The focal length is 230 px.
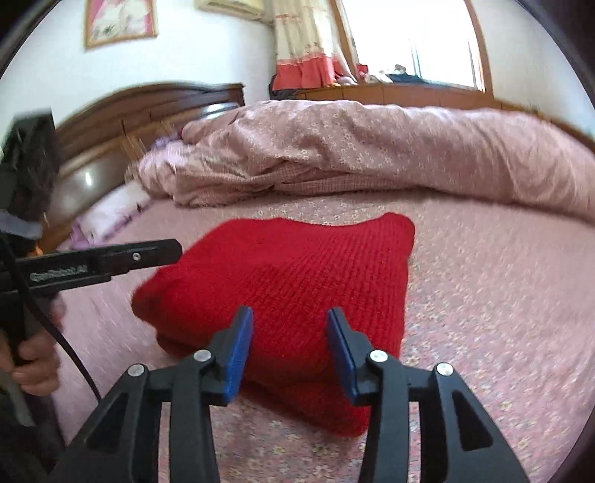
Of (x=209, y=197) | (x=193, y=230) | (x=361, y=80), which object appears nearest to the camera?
(x=193, y=230)

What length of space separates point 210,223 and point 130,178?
2.690ft

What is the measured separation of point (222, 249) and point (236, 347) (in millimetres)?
165

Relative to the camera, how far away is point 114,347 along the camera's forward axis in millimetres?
229

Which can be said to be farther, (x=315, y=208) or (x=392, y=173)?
(x=315, y=208)

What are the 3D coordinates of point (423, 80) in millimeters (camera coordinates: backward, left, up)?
(-1387, -1276, 1638)

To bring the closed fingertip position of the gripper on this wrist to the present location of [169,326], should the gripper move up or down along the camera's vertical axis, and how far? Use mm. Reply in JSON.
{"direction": "down", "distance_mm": 21}

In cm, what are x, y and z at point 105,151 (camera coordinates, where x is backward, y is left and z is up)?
(-84.9, 99.1, 55.7)

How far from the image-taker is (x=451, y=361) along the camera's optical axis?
149 mm

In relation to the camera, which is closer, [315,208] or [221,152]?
[315,208]

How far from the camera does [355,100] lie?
169.7 centimetres

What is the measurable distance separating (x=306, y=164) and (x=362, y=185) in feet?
0.378

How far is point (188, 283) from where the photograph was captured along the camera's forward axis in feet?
0.575

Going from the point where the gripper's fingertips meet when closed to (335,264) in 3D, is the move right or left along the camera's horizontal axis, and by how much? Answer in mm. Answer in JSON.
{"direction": "right", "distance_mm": 37}

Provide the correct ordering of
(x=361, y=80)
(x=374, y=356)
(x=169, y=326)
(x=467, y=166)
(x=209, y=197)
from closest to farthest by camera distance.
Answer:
(x=374, y=356), (x=169, y=326), (x=467, y=166), (x=209, y=197), (x=361, y=80)

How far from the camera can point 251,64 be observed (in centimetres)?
166.7

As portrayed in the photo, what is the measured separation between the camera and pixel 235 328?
0.320 feet

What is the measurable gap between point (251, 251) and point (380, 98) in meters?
2.113

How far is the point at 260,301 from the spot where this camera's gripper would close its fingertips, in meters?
0.033

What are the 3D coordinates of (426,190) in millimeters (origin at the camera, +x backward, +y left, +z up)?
(-386, -279, 128)

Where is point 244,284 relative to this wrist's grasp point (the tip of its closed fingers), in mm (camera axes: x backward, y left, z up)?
(-43, 35, 13)

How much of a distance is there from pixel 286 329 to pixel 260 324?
0.68 inches

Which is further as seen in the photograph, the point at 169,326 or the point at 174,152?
the point at 174,152

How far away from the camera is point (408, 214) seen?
13.37 inches

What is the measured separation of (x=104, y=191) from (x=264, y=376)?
1.242 metres

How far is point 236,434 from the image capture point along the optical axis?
0.456 ft

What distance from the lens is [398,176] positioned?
354 millimetres
